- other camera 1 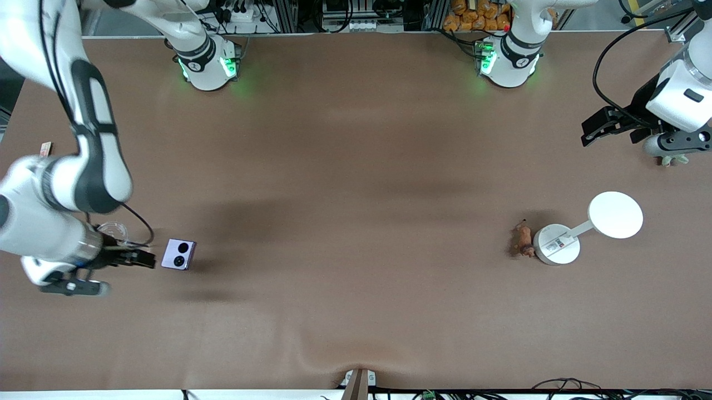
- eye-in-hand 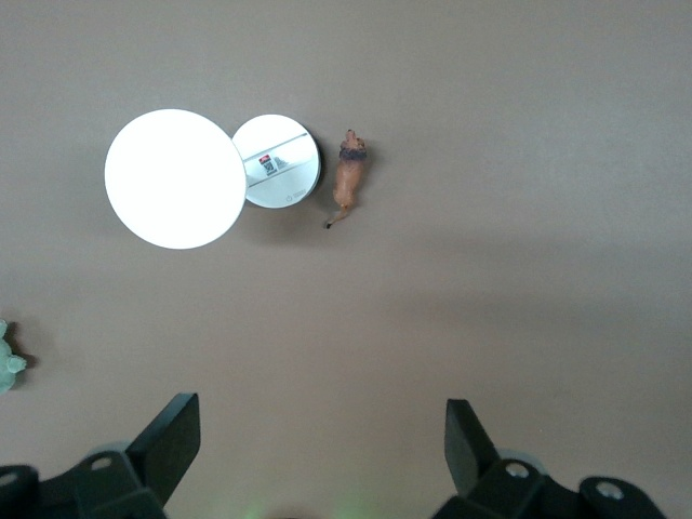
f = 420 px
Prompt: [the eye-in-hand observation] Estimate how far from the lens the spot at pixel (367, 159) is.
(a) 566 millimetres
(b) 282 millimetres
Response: (a) 566 millimetres

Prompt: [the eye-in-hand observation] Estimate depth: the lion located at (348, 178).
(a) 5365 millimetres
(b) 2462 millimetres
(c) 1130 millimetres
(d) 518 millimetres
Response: (d) 518 millimetres

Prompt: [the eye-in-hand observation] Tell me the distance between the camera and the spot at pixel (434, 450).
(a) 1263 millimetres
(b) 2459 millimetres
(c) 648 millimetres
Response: (c) 648 millimetres

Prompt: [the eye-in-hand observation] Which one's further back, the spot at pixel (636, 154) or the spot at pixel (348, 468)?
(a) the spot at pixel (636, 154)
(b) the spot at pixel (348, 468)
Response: (b) the spot at pixel (348, 468)

